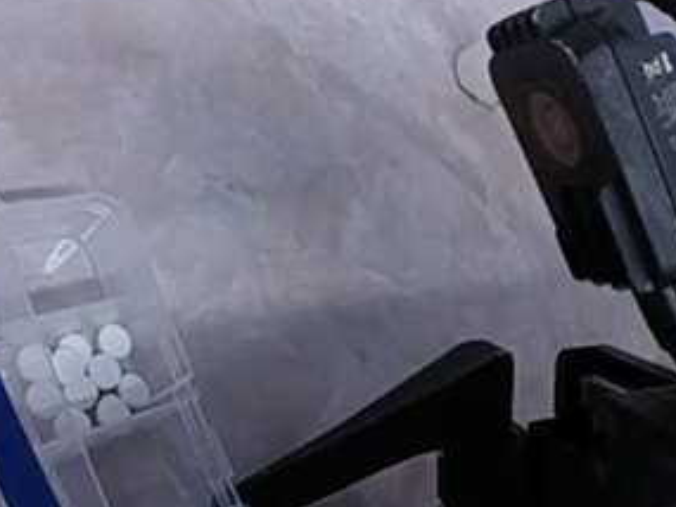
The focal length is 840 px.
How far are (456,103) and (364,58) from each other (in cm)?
5.1

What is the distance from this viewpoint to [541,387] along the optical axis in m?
0.294

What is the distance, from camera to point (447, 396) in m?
0.185

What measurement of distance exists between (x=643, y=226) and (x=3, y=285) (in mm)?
136

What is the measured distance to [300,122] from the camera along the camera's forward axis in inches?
10.75

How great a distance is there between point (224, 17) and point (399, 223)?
9.2 cm

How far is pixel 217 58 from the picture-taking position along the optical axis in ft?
0.860

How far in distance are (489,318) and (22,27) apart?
182 millimetres

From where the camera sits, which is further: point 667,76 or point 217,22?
point 217,22

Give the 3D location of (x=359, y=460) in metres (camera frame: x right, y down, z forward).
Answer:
(0.004, 0.046, 0.182)

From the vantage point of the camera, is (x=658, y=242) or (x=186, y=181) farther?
(x=186, y=181)

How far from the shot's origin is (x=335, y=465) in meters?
0.181

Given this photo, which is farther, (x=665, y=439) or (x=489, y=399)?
(x=489, y=399)

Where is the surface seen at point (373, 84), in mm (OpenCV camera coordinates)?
(13, -64, 312)

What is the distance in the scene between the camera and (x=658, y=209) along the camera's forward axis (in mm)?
131

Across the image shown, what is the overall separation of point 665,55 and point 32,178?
0.481ft

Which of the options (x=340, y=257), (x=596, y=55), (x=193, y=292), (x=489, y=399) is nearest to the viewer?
(x=596, y=55)

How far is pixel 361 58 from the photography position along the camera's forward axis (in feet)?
1.030

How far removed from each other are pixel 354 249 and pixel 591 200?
130 millimetres

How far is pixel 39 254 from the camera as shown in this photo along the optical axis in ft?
0.625

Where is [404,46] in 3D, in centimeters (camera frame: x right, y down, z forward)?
(2.6, -8.6, 33.8)

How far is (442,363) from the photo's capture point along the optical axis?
195 mm

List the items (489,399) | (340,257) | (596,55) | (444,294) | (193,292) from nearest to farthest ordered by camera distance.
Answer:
(596,55) < (489,399) < (193,292) < (340,257) < (444,294)
